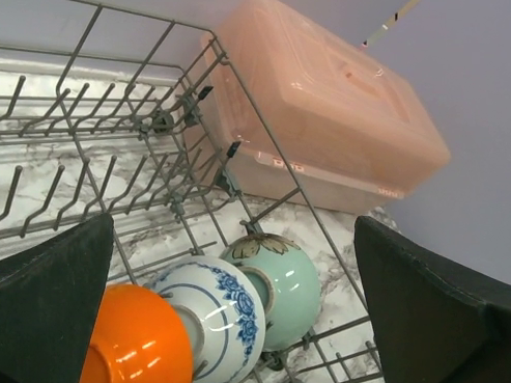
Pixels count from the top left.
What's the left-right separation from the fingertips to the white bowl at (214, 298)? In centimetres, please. Left by 2.3 centimetres.
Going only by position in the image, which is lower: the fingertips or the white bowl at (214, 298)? The white bowl at (214, 298).
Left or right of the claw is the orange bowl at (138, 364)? Left.
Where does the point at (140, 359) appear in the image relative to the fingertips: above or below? Below.
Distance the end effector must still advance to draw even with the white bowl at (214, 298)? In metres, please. About 0.051 metres.
